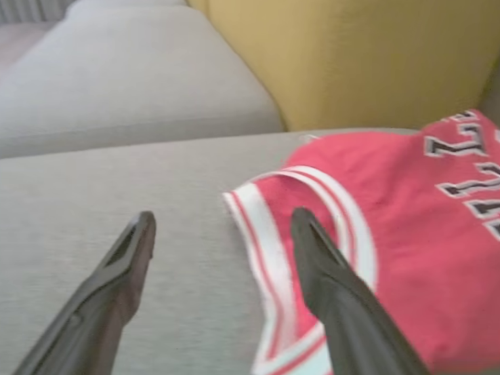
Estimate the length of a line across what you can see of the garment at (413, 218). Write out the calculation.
Actual span ≈ 13.6 cm
Edges: (388, 132), (457, 371)
Span in pixels = √((457 - 388)² + (371 - 132)²) = 249 px
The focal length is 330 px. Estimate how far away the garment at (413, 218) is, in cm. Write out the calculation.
Depth = focal length · actual span / span in pixels = 330 · 13.6 / 249 = 18.0 cm
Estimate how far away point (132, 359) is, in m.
0.179
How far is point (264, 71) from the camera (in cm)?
70.7
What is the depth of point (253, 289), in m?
0.214
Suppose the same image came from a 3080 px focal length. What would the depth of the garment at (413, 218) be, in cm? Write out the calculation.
Depth = focal length · actual span / span in pixels = 3080 · 13.6 / 249 = 168.2 cm
